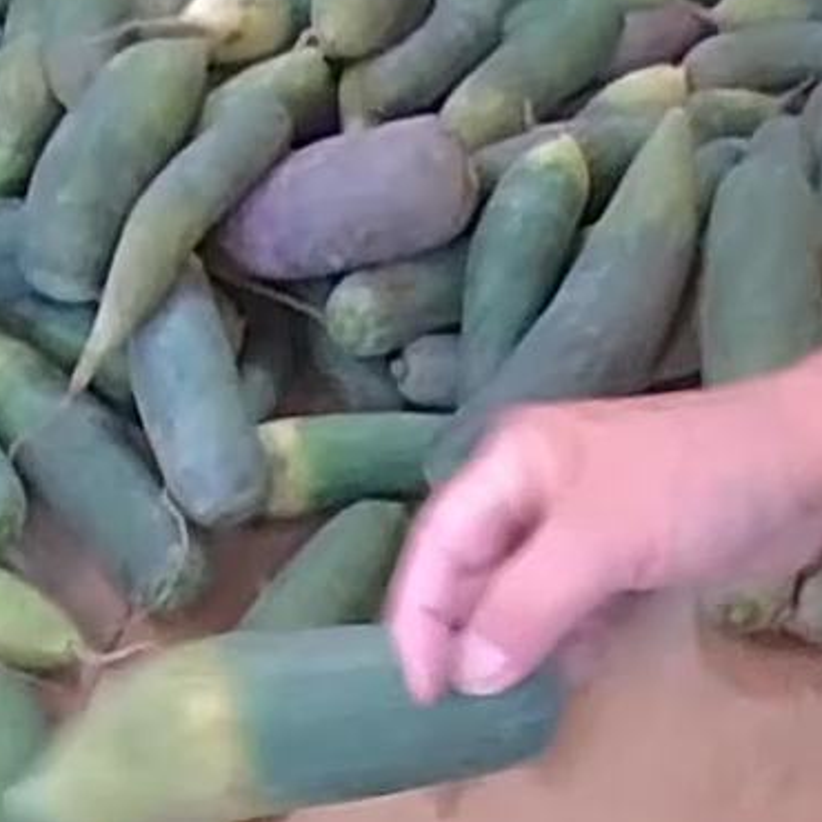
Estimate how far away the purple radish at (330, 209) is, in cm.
94.1
